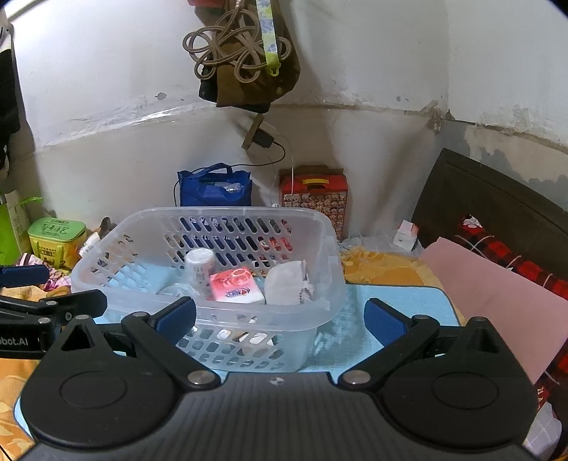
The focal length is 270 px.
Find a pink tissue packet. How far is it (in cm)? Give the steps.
Location: (235, 287)
Edge pixels: (210, 285), (257, 285)
Size in pixels = 257 − 210 = 47 px
Real size ≈ 5.8 cm
Distance from the camera = focal length × real size / size in pixels = 270 × 5.8 / 47 = 33.3 cm
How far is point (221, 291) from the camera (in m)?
0.300
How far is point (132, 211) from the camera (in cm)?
92.4
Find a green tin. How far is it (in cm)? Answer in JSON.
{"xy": [57, 235], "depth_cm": 76.0}
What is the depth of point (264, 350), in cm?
24.3
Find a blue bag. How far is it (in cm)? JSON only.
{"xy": [214, 186], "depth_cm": 82.1}
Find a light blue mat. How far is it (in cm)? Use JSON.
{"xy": [413, 300], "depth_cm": 35.5}
